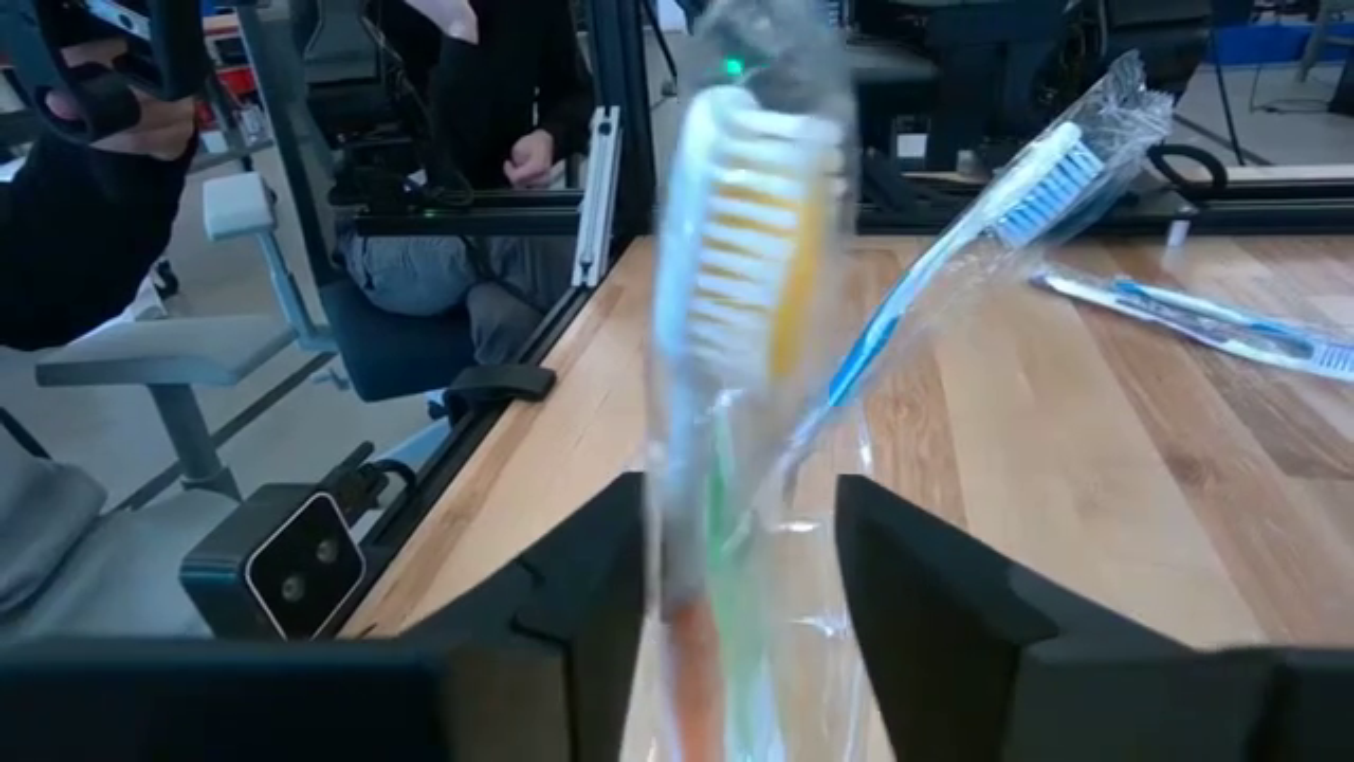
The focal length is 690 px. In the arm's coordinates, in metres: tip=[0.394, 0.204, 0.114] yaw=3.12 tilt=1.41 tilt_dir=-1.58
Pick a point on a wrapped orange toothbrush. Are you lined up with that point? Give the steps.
Wrapped orange toothbrush: at (730, 278)
Spot straight below the gripper: (743, 499)
Gap right in the image ≈ 0.001 m
Gap up in the image ≈ 0.007 m
Image right, in the arm's axes = (cos(yaw), sin(yaw)) = (cos(3.12), sin(3.12)) = (-1.000, 0.022)
Image up, in the arm's axes = (-sin(yaw), cos(yaw)) = (-0.022, -1.000)
Move = gap right × image right + gap up × image up = 0.001 × (-1.000, 0.022) + 0.007 × (-0.022, -1.000) = (-0.001, -0.007) m
Goal = tip + move = (0.394, 0.204) + (-0.001, -0.007) = (0.393, 0.197) m
Distance to move = √((-0.001)² + (-0.007)²) = 0.007 m
Lined up (within 0.02 m)? 0.007 < 0.02, so yes
